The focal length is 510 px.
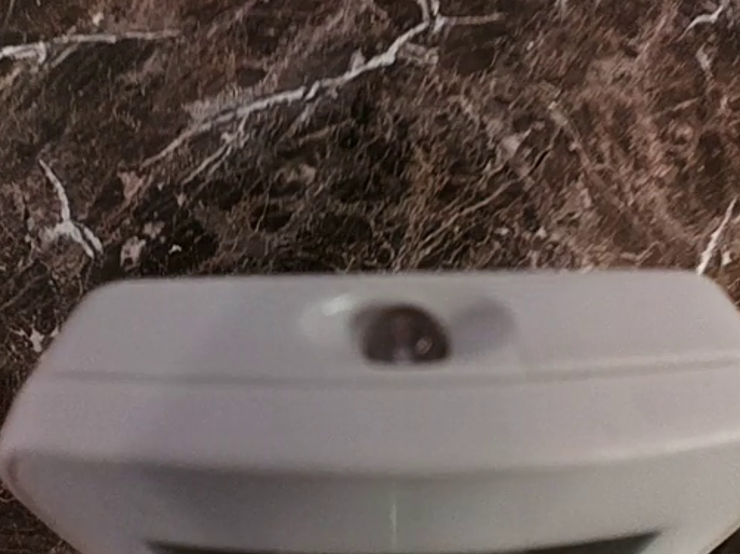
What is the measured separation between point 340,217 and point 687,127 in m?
0.24

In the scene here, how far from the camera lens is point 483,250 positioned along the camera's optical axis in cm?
24.4

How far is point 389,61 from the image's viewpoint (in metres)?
0.27

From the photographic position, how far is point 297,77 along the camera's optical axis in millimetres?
258

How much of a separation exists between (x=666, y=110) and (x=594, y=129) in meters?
0.07

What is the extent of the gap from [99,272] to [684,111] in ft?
1.21

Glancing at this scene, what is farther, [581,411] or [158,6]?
[158,6]

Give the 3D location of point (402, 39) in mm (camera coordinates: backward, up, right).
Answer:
(-272, 138, 18)

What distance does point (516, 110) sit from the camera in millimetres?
268

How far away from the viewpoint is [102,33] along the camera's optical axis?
255 millimetres

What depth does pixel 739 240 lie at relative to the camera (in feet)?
0.88

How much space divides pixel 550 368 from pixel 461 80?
0.863ft

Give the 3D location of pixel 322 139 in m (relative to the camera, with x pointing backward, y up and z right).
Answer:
(-0.251, 0.070, -0.024)

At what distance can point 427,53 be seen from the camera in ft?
0.89

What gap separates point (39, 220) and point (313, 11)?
193mm

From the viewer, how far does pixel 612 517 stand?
0.04 m

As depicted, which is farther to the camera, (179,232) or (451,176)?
(451,176)

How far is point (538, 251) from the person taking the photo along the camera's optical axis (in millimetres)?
248

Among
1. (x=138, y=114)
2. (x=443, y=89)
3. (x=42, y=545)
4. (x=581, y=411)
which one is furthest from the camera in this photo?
(x=443, y=89)

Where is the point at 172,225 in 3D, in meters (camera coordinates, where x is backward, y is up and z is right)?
(-0.232, 0.025, -0.096)

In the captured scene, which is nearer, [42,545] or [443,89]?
[42,545]

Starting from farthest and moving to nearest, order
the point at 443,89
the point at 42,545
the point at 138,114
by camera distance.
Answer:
the point at 443,89 → the point at 138,114 → the point at 42,545
